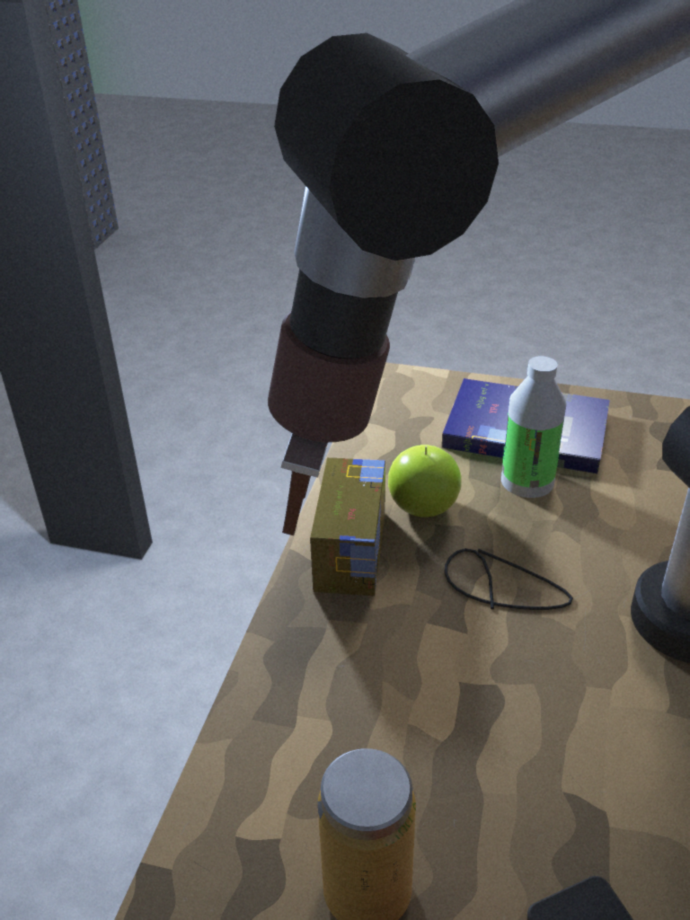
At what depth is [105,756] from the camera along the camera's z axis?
6.174 ft

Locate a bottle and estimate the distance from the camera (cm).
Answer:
[534, 431], 99.0 cm

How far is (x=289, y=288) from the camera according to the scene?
3.502 m

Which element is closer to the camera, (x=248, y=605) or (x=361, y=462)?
(x=361, y=462)

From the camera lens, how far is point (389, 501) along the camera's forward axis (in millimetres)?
1046

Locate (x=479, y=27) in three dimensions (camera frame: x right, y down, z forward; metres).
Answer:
(0.065, -0.210, 0.447)

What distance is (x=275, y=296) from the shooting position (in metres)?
3.452

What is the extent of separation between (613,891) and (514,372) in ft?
7.970

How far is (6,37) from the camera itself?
1.589 m

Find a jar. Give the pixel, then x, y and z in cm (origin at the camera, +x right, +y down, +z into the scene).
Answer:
(367,835), at (1.4, 24.0, 58.8)

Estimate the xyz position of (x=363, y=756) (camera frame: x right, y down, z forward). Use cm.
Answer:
(1.3, 20.2, 62.5)

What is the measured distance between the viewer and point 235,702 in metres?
0.829

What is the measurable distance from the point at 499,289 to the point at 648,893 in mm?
2962

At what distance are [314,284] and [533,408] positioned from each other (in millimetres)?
532

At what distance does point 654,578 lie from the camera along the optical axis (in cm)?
89.3

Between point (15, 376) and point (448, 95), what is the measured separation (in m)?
1.831

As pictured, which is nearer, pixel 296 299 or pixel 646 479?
pixel 296 299

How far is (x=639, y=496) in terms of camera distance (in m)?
1.044

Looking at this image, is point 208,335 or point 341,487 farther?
point 208,335
